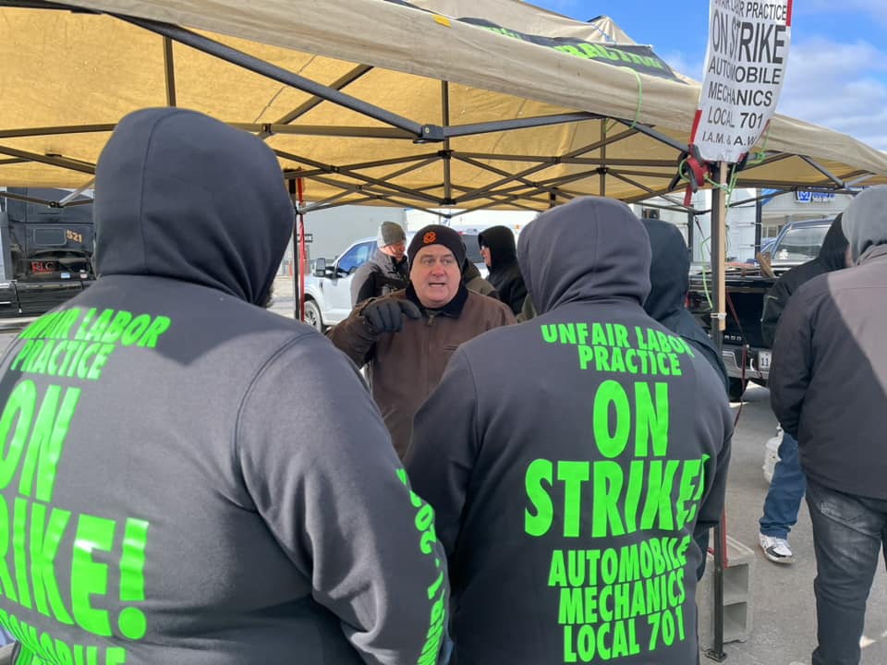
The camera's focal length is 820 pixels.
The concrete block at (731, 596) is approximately 0.19 m in width.
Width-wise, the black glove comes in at 0.10 m.
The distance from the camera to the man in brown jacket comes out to 2.59 m.
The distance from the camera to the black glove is 2.44 m.
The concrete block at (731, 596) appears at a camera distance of 2.72 m.
